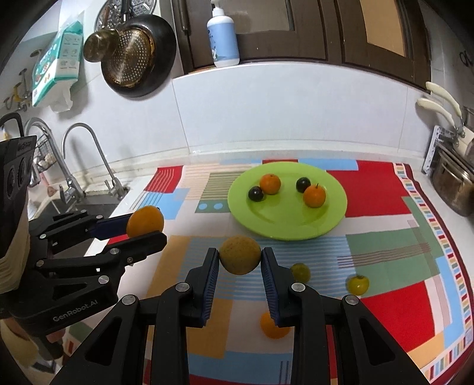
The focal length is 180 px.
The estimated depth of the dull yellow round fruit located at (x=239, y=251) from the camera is 11 cm.
